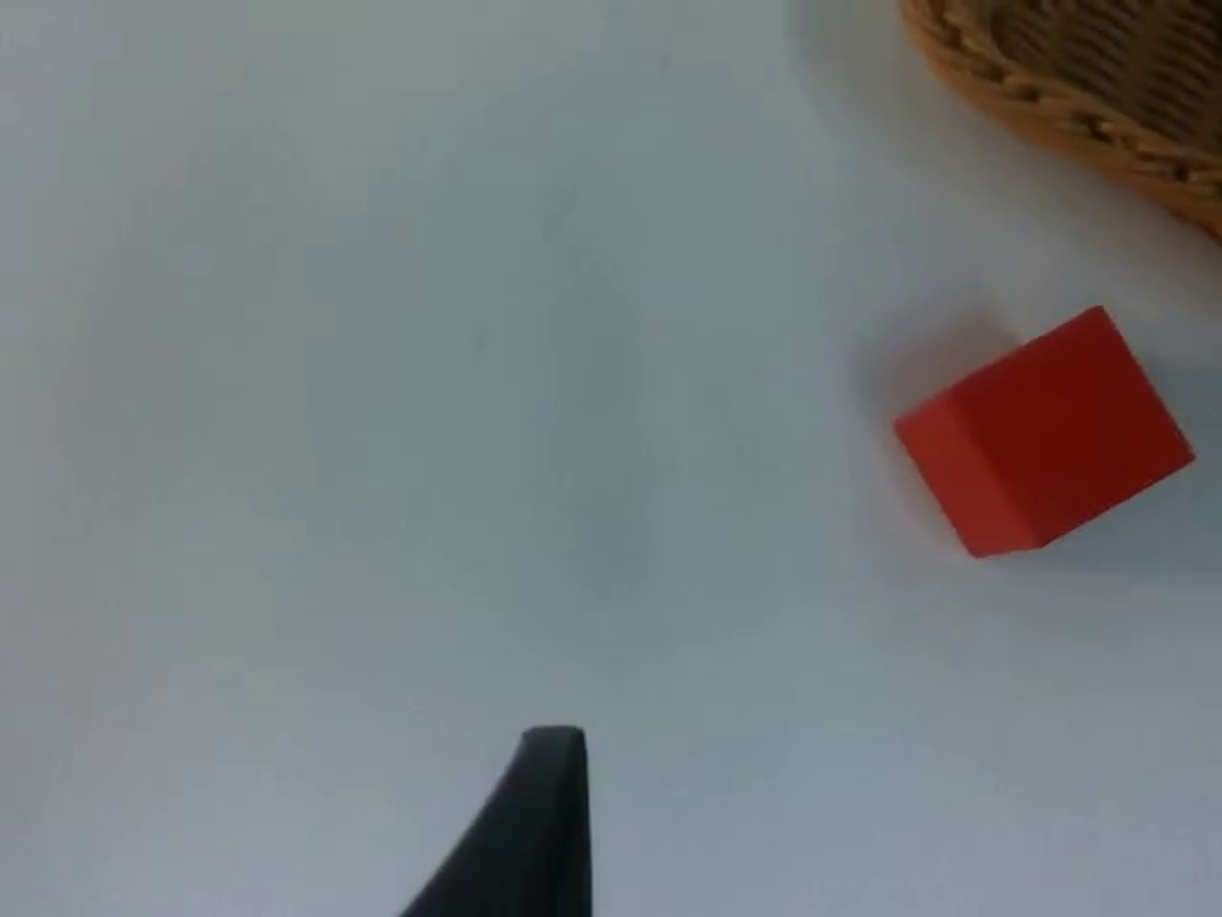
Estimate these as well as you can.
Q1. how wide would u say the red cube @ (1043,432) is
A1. 0.065 meters

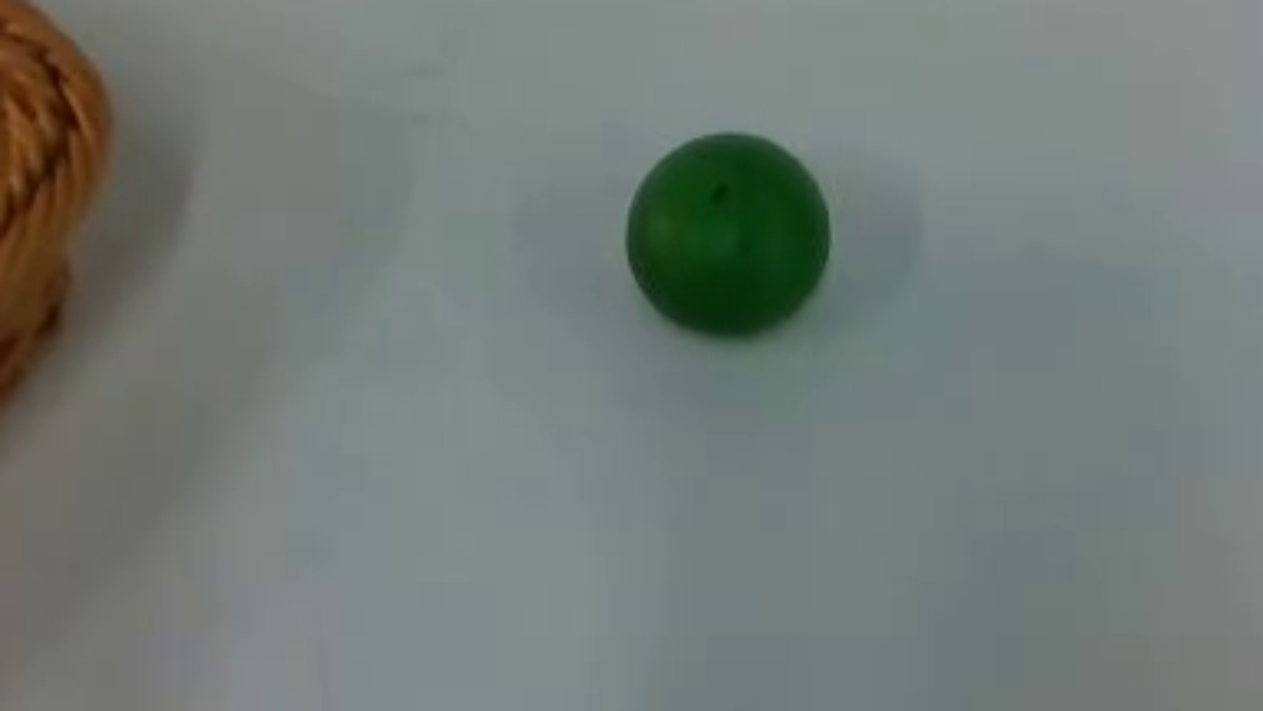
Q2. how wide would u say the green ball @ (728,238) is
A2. 0.044 meters

